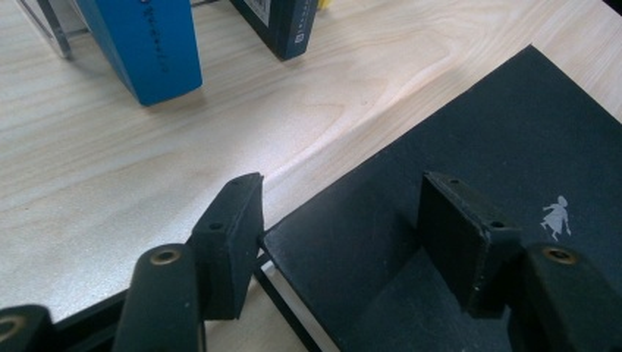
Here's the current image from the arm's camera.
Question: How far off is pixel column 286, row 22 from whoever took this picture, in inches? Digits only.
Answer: 6.2

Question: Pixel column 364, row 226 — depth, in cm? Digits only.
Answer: 9.6

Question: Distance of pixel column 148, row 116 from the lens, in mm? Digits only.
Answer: 138

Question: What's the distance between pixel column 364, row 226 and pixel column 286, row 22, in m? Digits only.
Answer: 0.114

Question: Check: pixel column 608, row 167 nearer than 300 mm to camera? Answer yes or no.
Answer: Yes.

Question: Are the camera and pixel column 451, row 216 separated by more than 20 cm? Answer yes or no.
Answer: No.

